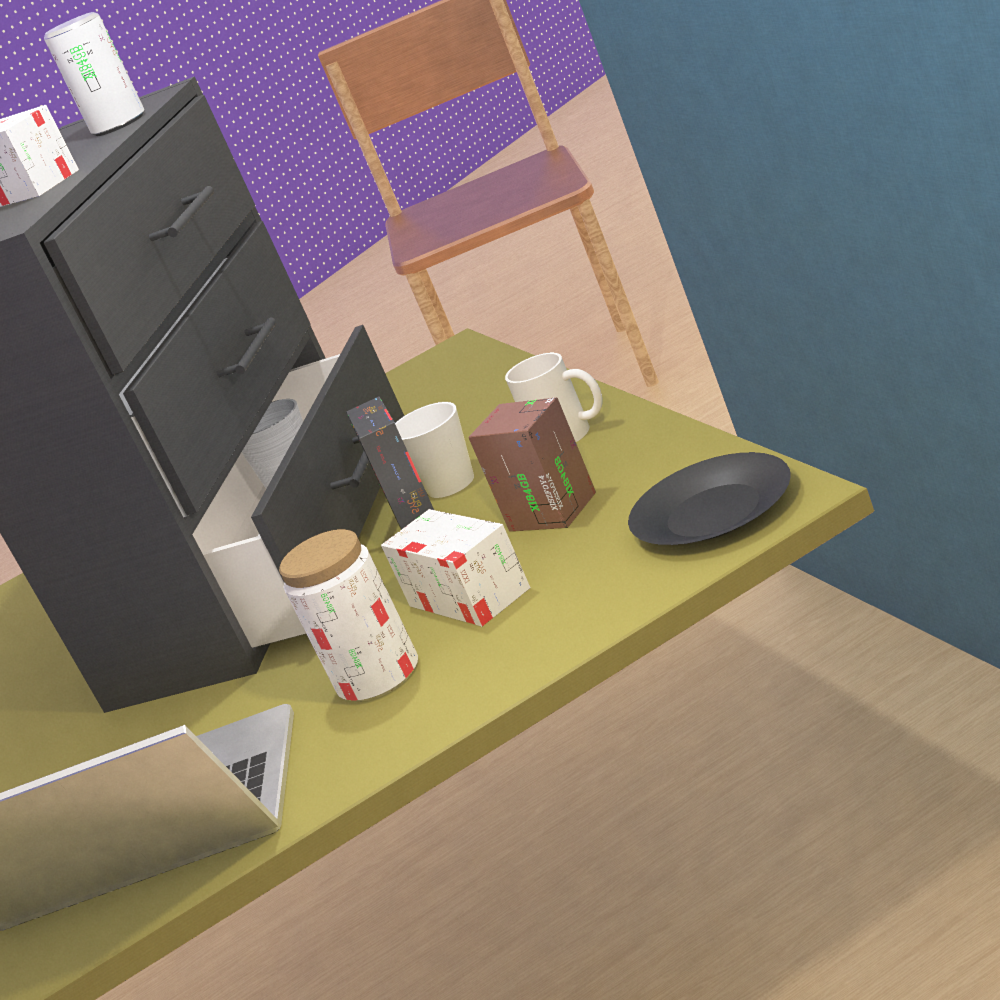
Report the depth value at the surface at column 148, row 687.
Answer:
1.86 m
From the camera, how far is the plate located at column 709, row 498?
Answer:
1.78 m
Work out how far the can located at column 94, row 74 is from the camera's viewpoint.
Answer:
1.92 m
